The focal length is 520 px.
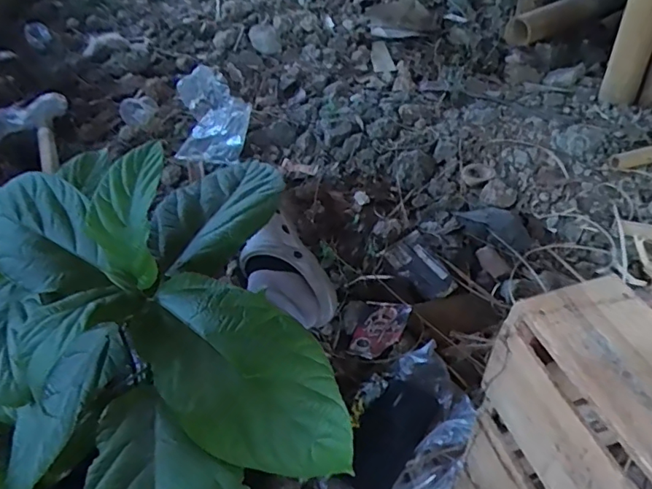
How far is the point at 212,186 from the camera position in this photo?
58.3 cm

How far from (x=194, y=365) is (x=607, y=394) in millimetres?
297

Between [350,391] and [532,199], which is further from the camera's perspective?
[532,199]

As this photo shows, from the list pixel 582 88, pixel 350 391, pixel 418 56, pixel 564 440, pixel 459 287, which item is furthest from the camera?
pixel 418 56

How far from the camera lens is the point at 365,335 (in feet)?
2.773

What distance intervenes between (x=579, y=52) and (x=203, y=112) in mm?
1010

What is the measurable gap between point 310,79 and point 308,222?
50.8 cm

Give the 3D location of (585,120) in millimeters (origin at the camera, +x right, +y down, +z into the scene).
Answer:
(587, -280, 1187)

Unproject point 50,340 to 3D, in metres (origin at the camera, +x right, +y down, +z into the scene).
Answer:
(-0.205, 0.071, 0.390)

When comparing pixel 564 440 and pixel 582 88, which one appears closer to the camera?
pixel 564 440

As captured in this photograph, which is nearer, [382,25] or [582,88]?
[582,88]

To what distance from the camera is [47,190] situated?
474mm

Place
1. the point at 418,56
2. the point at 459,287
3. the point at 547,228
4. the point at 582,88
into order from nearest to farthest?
the point at 459,287
the point at 547,228
the point at 582,88
the point at 418,56

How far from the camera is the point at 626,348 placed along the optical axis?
375 millimetres

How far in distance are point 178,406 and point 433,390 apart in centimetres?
45.7

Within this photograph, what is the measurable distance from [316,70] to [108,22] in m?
0.604

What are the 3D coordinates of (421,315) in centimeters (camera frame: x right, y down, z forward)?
(15.4, 11.5, 84.6)

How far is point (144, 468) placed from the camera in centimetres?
41.4

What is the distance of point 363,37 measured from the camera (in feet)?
4.883

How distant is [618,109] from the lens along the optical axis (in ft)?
4.013

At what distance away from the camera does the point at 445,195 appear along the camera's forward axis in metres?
1.076

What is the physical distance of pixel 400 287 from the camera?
0.885 m

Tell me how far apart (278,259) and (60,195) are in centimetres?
41.3
